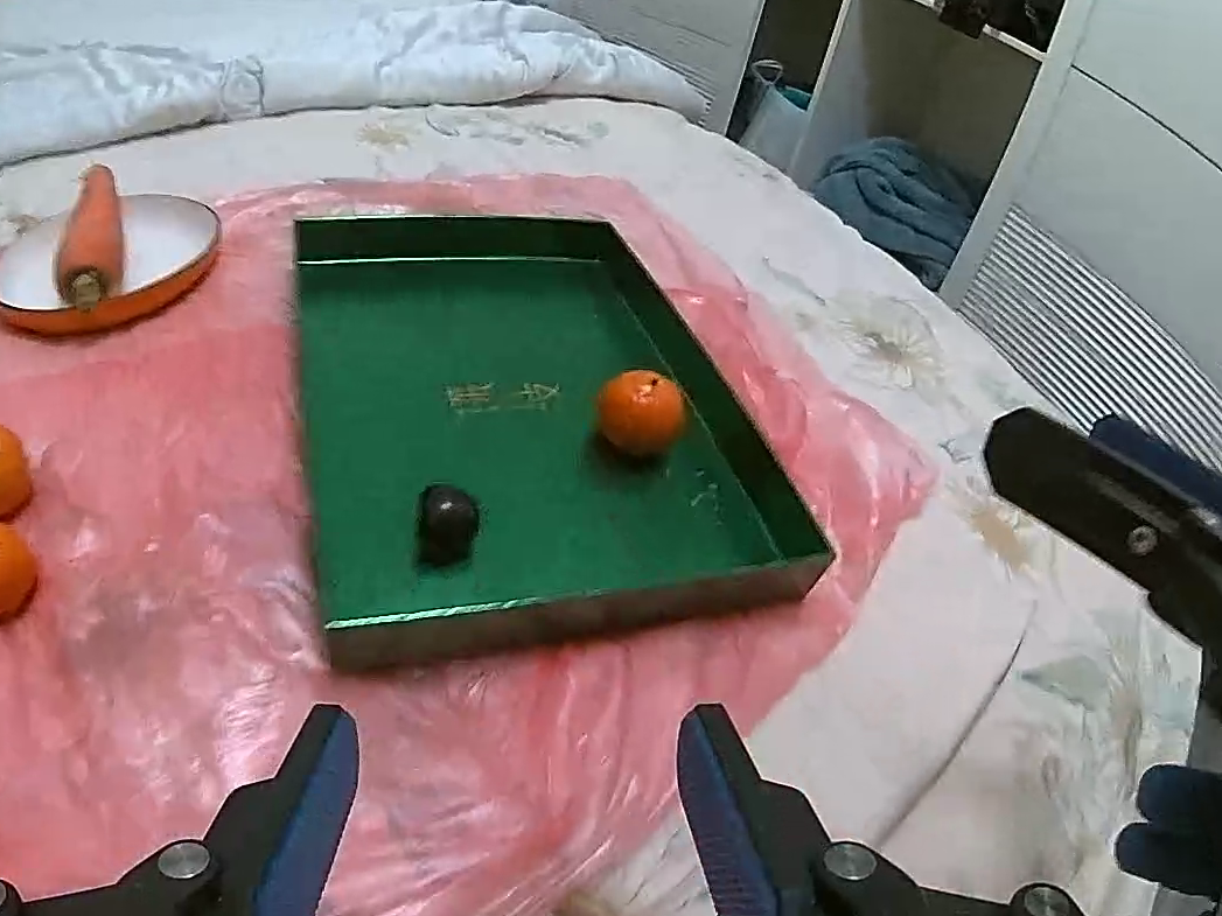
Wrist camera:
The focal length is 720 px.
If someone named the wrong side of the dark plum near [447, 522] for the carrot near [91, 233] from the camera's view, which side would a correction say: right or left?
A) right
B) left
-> B)
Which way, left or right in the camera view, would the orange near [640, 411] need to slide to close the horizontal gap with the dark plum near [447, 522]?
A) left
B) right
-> A)
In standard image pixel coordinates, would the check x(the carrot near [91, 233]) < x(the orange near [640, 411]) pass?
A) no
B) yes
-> B)
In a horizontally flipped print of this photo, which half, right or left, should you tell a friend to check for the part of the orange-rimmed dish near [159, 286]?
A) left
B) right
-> B)
